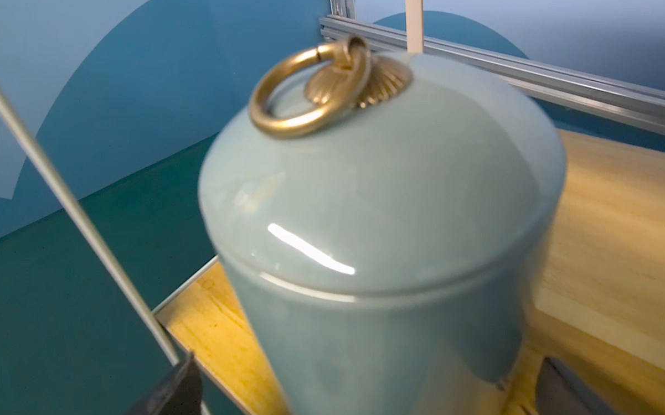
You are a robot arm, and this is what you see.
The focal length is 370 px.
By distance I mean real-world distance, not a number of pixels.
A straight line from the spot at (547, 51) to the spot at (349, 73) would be 49.0 centimeters long.
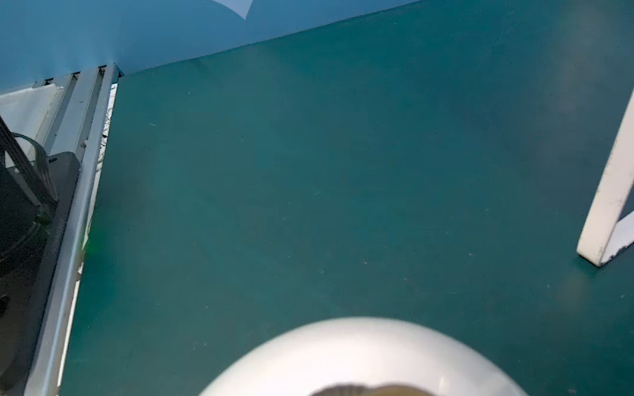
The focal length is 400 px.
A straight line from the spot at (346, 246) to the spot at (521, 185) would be 11.9 centimeters long.
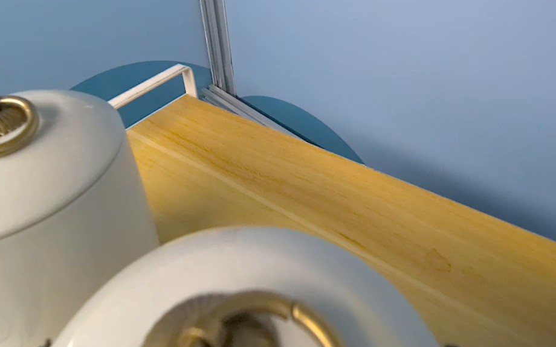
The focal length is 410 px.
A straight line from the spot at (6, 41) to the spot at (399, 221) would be 60.9 centimeters long.
